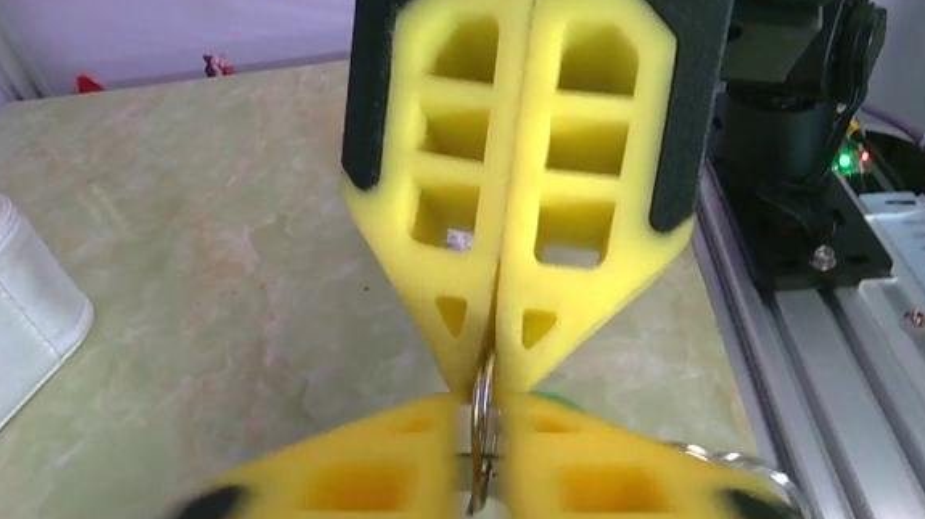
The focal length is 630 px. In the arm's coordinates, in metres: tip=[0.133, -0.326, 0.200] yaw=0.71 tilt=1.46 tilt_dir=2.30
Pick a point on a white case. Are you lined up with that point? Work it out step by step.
White case: pixel (24, 315)
Where the gripper would land if it went straight down: (480, 383)
Gap right in the image ≈ -0.282 m
Gap up in the image ≈ 0.175 m
Image right, in the arm's axes = (cos(yaw), sin(yaw)) = (cos(0.71), sin(0.71)) = (0.758, 0.652)
Image up, in the arm's axes = (-sin(yaw), cos(yaw)) = (-0.652, 0.758)
Move = gap right × image right + gap up × image up = -0.282 × (0.758, 0.652) + 0.175 × (-0.652, 0.758) = (-0.328, -0.051) m
New position = tip + move = (0.133, -0.326) + (-0.328, -0.051) = (-0.195, -0.377) m
Length of the move = √((-0.328)² + (-0.051)²) = 0.332 m
Lined up (within 0.02 m)? 0.332 ≥ 0.02, so no
